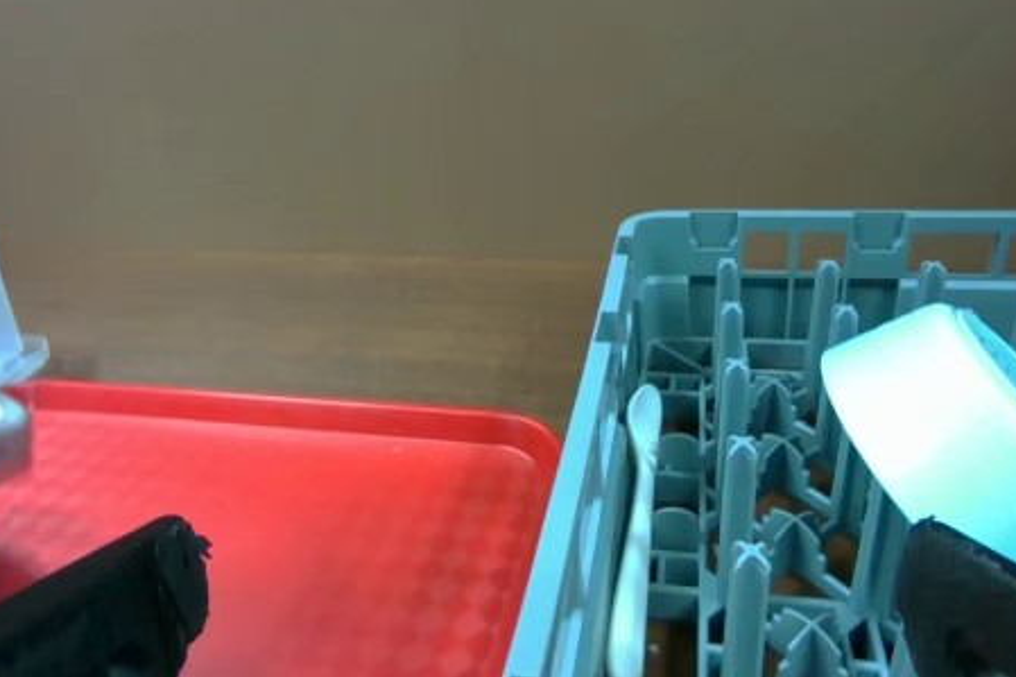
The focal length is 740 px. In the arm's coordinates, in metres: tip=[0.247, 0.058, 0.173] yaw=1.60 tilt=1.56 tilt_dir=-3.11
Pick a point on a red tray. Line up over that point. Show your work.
Red tray: pixel (363, 503)
Going straight down, the gripper lands: below the picture
Error right in the picture ~ -0.111 m
Error up in the picture ~ 0.227 m
Picture right, in the arm's axes = (cos(yaw), sin(yaw)) = (cos(1.60), sin(1.60)) = (-0.029, 1.000)
Picture up, in the arm's axes = (-sin(yaw), cos(yaw)) = (-1.000, -0.029)
Move = error right * picture right + error up * picture up = -0.111 * (-0.029, 1.000) + 0.227 * (-1.000, -0.029) = (-0.224, -0.118) m
New position = tip + move = (0.247, 0.058) + (-0.224, -0.118) = (0.023, -0.060) m
Length of the move = sqrt((-0.224)**2 + (-0.118)**2) = 0.253 m
Already lined up (within 0.02 m)? 0.253 >= 0.02, so no
